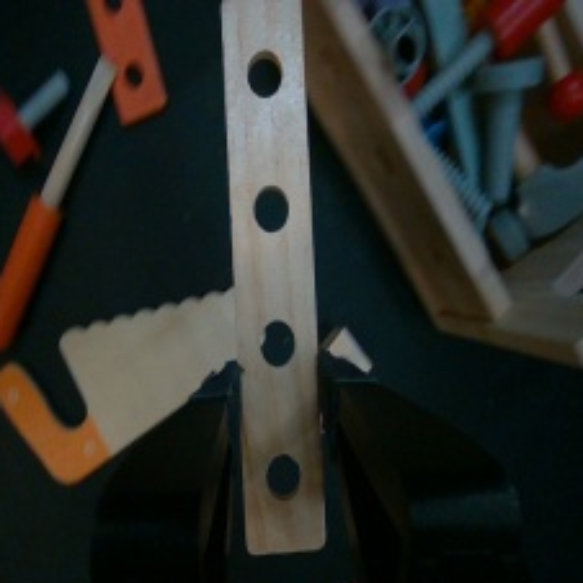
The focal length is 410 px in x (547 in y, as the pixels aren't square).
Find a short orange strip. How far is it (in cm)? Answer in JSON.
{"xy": [125, 52], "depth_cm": 25.8}
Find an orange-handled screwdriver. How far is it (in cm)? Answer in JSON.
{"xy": [42, 220], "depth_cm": 24.9}
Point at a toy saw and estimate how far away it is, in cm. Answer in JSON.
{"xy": [135, 362], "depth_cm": 27.3}
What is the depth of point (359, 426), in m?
0.096
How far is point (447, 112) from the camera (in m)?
0.231
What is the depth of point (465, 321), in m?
0.243
